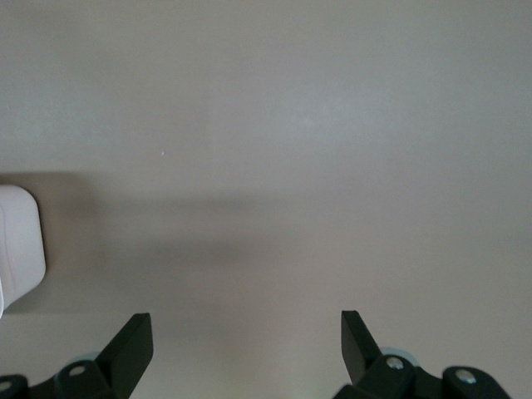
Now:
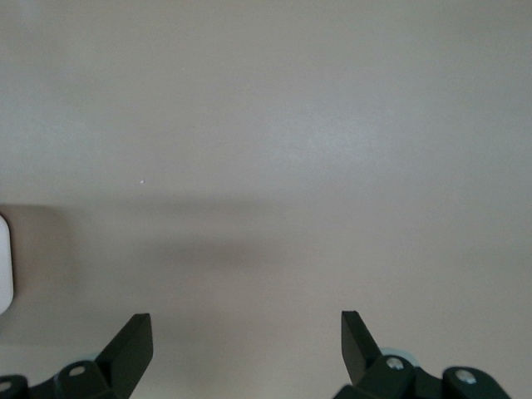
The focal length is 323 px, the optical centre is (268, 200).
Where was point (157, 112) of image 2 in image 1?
[174, 84]
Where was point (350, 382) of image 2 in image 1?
on the gripper
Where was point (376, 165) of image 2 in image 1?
[390, 126]
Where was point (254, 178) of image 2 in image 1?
[272, 144]
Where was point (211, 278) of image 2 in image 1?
[234, 244]
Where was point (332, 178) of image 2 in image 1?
[347, 141]
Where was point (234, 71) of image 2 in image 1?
[248, 39]
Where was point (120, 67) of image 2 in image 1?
[136, 41]
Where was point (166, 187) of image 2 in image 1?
[187, 157]
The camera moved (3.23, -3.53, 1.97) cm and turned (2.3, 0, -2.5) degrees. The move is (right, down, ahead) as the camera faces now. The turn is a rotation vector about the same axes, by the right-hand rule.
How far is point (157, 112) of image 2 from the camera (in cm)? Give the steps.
In image 1: (174, 84)
Lens distortion: small
Without the rotation = (174, 84) rotated by (-2.3, 0, 2.5) degrees = (180, 95)
Shift in x = 180 - 157 = 23 px
Pixels from centre = 180 - 268 = -88 px
Depth = (focal length × move right - pixels from centre × move ahead) / shift = (323 × 3.23 - (-88) × 1.97) / 23 = (1043.29 - (-173.36)) / 23 = 1216.65 / 23 = 52.9 cm
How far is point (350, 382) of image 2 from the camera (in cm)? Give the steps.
In image 1: it moves with the camera, so can't triangulate
Depth ≈ 56.6 cm
